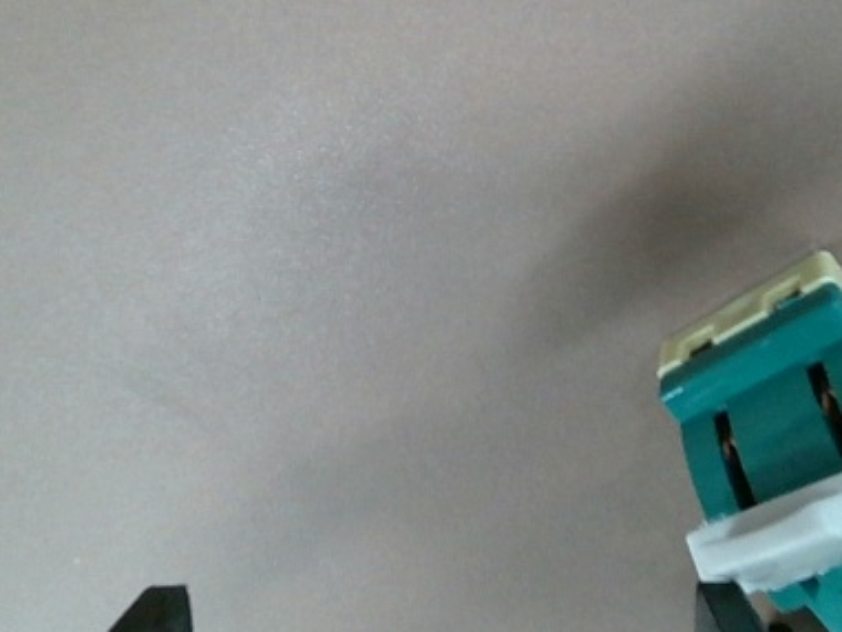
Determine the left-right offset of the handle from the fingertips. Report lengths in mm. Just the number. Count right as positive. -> +66
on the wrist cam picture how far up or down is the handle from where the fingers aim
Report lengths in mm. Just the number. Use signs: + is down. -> -19
